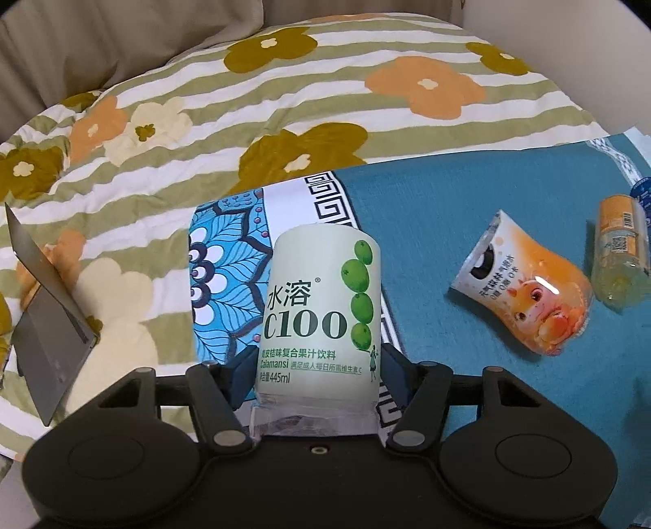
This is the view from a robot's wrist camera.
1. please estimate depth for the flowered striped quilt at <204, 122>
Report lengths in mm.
593 millimetres
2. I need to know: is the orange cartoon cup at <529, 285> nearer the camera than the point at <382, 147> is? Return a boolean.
True
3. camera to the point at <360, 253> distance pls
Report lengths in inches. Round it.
6 inches
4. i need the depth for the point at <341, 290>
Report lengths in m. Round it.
0.13 metres
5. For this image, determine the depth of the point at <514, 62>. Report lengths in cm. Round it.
61 centimetres
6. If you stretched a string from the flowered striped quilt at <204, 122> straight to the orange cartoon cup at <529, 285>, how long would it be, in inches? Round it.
28 inches
